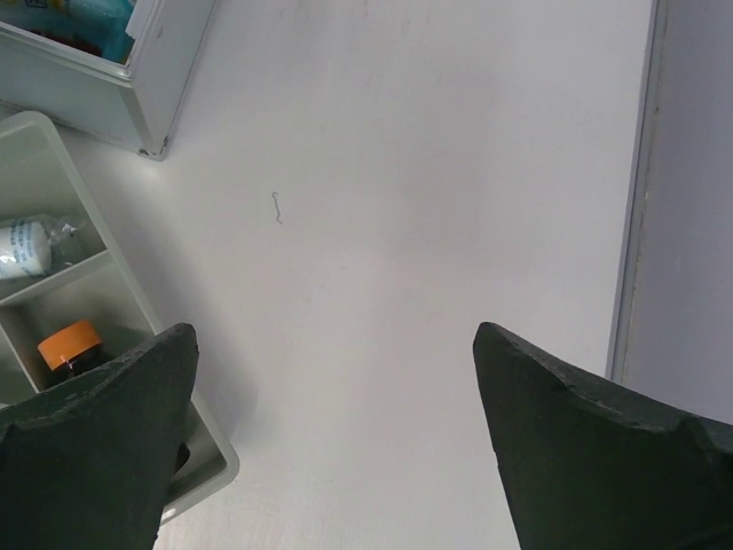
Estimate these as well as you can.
Q1. Give the along-axis distance from the fingertip plane to the metal rail at column 637, row 182. Roughly is fine. Tell me briefly.
A1. 24 centimetres in the pointing direction.

Q2. What left-right shift would put the TCP in line with the metal rail at column 637, row 182? Roughly is fine. Answer in a sentence.
A2. That's 25 centimetres right.

